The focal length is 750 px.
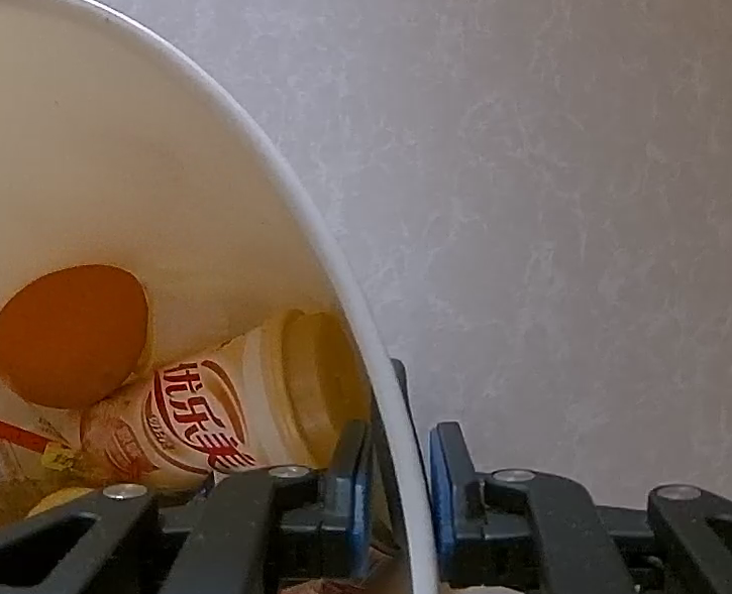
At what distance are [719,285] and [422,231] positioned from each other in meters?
0.158

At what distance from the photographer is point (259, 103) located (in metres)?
0.406

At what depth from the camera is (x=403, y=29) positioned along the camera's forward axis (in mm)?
403

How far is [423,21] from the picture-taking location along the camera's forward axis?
40.2 cm

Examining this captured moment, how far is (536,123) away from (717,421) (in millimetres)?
183

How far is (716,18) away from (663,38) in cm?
4.0

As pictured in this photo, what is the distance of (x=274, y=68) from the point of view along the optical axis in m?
0.408

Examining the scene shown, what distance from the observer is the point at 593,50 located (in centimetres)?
38.6

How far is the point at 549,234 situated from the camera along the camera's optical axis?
1.210 feet

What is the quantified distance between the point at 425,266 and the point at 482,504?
283 millimetres

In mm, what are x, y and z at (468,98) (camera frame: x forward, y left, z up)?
(389, -55, 108)

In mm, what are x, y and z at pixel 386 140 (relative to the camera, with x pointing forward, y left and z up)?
(390, -10, 83)

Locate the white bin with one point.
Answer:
(316,223)

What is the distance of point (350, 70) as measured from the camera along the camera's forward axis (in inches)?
15.79

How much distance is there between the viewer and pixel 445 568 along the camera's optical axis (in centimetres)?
9.0
